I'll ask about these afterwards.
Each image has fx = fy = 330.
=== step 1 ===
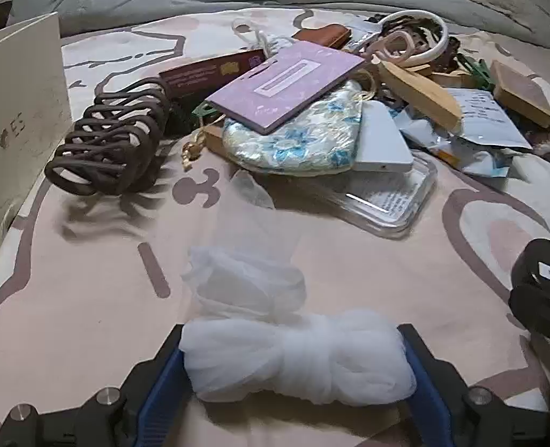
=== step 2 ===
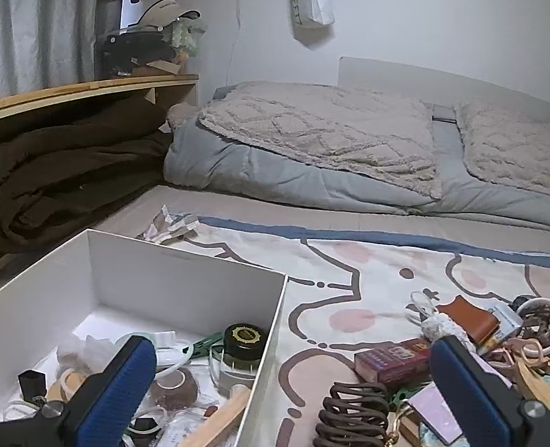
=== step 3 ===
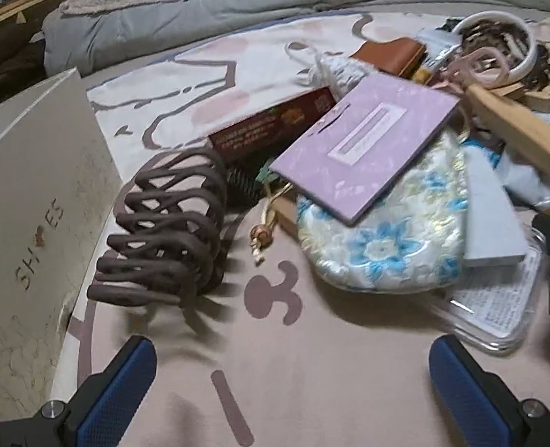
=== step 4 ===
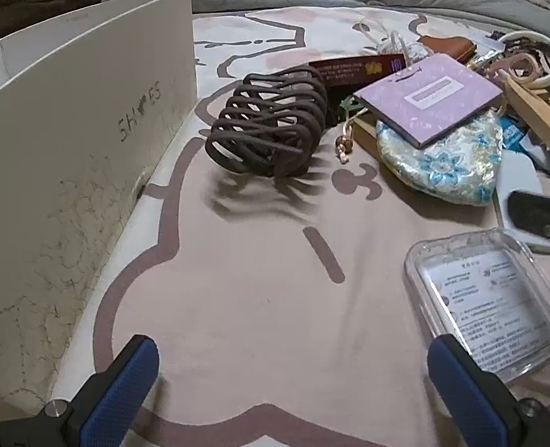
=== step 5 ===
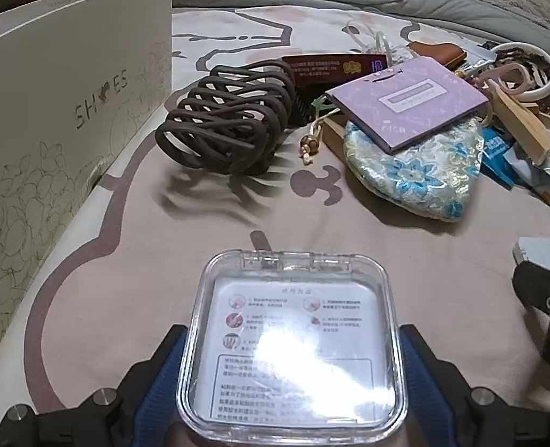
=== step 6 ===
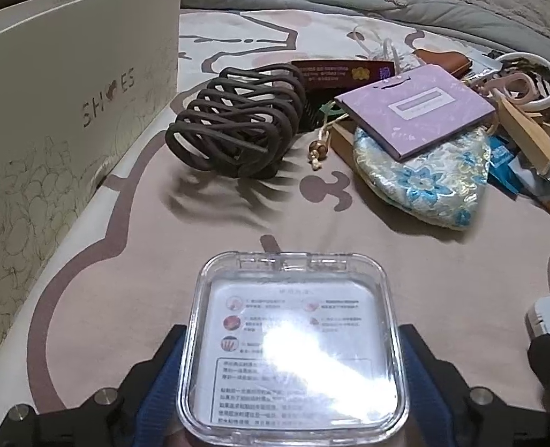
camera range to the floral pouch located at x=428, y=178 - 6.2 inches.
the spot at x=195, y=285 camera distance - 5.2 inches.
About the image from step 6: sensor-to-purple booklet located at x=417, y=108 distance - 7.4 inches.
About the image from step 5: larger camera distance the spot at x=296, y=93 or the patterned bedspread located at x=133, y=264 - The spot at x=296, y=93.
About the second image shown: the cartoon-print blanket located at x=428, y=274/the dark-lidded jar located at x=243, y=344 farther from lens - The cartoon-print blanket.
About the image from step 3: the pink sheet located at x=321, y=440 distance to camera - 4.0 inches.
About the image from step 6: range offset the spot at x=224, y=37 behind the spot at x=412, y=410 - 12.1 inches.
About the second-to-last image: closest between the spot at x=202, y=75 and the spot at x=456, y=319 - The spot at x=456, y=319.
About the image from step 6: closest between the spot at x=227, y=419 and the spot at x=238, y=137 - The spot at x=227, y=419.
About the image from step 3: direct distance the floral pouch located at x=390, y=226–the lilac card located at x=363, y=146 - 2.0 inches.
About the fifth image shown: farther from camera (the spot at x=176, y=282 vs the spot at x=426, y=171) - The spot at x=426, y=171.
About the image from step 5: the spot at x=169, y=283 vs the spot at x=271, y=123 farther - The spot at x=271, y=123.
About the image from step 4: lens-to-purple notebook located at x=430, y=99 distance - 7.6 inches.
